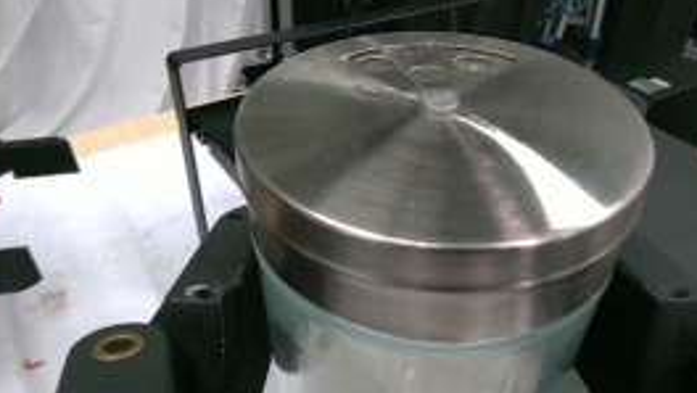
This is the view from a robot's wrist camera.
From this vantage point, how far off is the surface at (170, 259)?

Estimated at 42.5 cm.

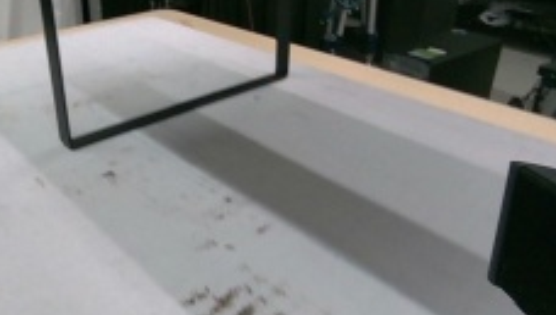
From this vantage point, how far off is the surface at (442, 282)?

Estimated at 25.3 cm.

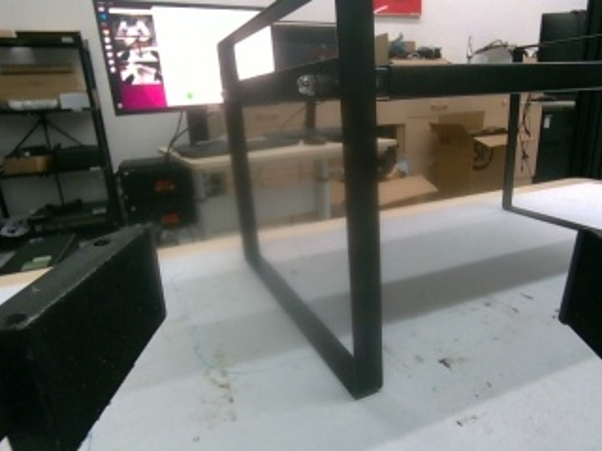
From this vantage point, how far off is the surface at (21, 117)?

Estimated at 274.4 cm.

